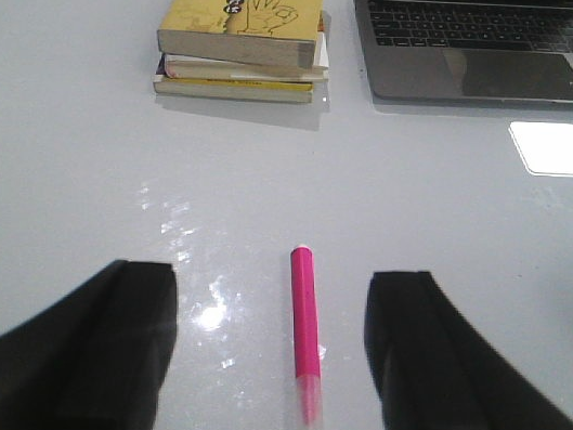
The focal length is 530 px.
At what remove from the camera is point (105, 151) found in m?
0.455

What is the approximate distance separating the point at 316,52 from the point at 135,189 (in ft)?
0.715

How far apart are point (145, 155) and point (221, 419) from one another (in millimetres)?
234

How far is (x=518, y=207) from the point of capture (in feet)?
1.449

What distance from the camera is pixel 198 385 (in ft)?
1.077

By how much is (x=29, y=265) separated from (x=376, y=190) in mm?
270

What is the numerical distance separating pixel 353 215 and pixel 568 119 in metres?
0.261

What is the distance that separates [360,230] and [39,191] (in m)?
0.254

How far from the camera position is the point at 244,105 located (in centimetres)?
50.8

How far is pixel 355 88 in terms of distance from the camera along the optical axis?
1.766 feet

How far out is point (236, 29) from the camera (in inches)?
18.61

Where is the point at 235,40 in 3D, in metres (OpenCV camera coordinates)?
(-0.046, -0.158, 0.472)

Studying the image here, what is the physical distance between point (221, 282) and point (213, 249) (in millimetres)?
29

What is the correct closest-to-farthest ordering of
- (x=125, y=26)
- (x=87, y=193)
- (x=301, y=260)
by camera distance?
(x=301, y=260) → (x=87, y=193) → (x=125, y=26)

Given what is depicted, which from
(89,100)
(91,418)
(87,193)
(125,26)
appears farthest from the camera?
(125,26)

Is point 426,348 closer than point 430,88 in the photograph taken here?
Yes

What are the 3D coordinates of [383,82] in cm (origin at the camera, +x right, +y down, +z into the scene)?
(9.8, -13.3, 53.1)

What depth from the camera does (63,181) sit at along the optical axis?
42.9 centimetres

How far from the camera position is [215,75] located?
500 mm

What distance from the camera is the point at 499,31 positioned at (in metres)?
0.611

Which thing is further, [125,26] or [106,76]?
[125,26]

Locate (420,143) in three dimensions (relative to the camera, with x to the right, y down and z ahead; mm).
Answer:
(123, -66, 487)

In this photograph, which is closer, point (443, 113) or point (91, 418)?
point (91, 418)
